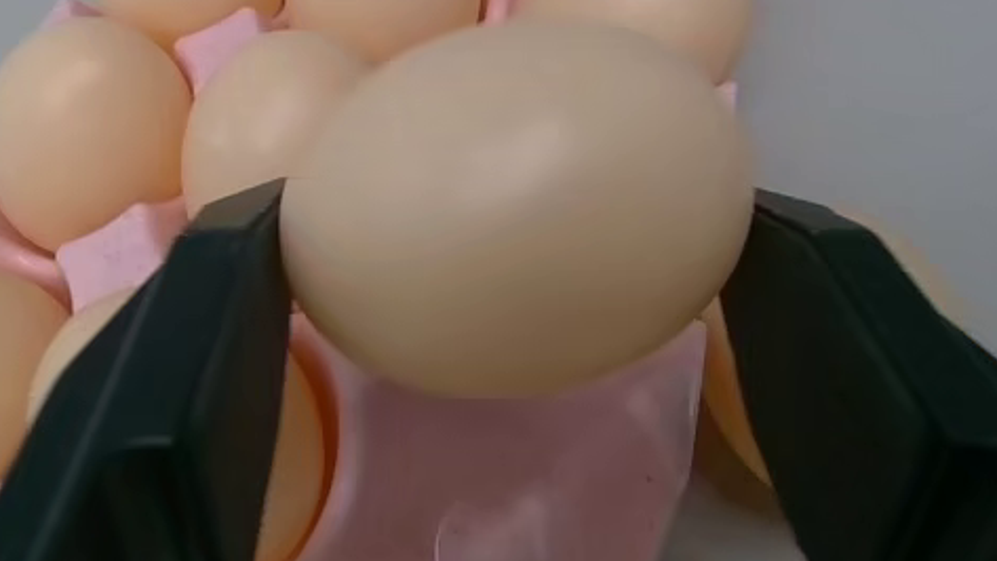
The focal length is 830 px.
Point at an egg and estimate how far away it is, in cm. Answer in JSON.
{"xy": [521, 207], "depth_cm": 7.5}
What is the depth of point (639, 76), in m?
0.080
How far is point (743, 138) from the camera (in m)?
0.085
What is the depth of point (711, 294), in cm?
8.3
